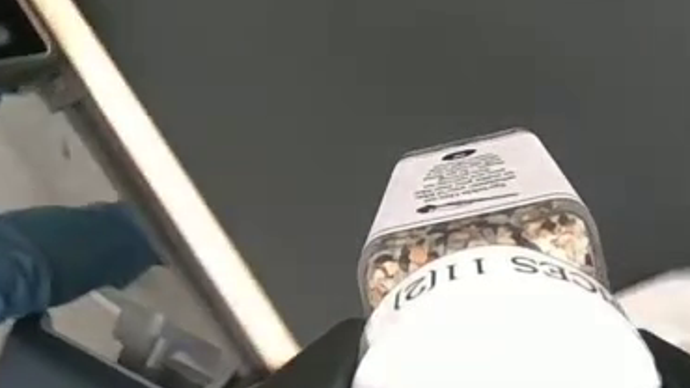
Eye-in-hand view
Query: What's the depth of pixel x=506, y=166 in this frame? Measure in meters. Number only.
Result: 0.132
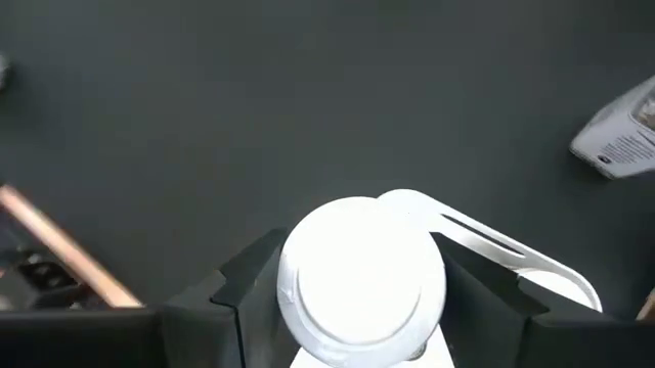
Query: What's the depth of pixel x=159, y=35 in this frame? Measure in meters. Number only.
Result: 0.363
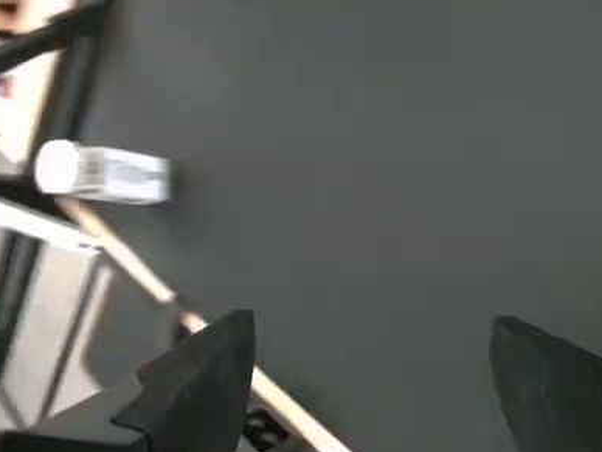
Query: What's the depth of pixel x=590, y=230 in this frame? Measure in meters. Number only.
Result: 0.283
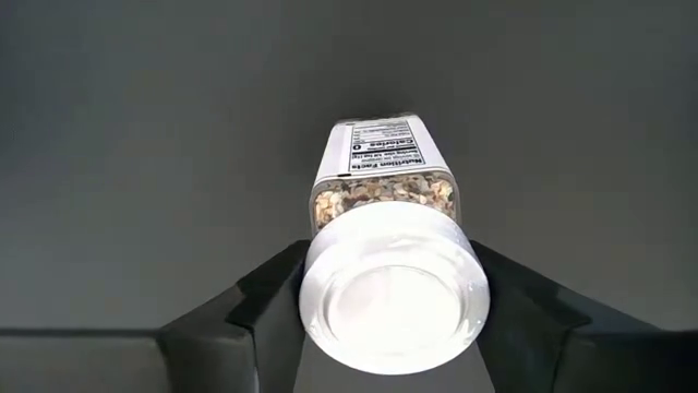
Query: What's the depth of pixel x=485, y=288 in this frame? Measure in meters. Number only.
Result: 0.078
